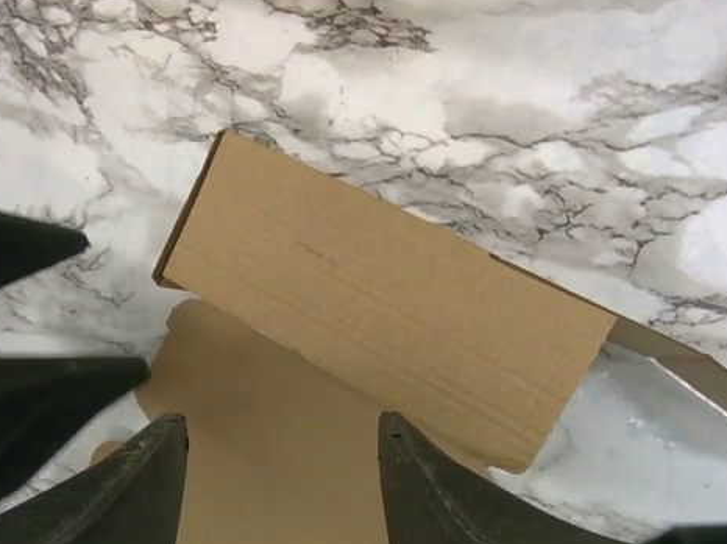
Input: Is the gripper's aim off the carton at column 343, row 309 by no more than 0.4 in? Reply YES or NO.
Output: NO.
Input: How far is the carton beyond where the jaws currently end, along the gripper axis? Use inches.
Output: 2
